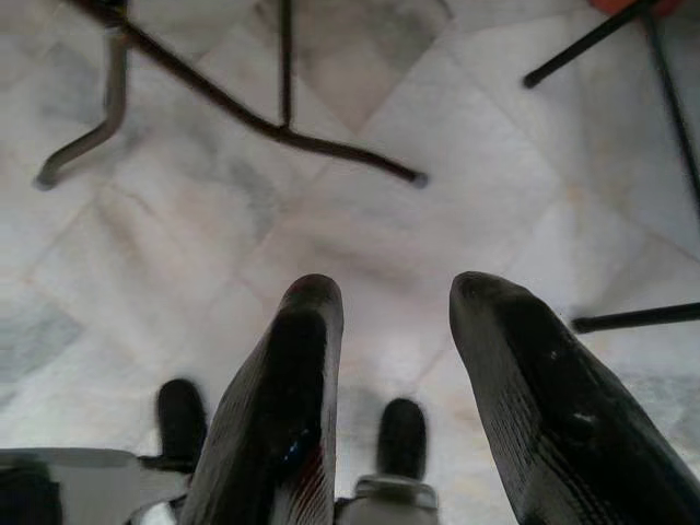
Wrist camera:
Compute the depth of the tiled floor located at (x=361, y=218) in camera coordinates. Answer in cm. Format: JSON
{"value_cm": 70.8}
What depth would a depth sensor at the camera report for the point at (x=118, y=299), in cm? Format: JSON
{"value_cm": 69.8}
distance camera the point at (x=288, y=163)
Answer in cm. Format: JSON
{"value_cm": 73.9}
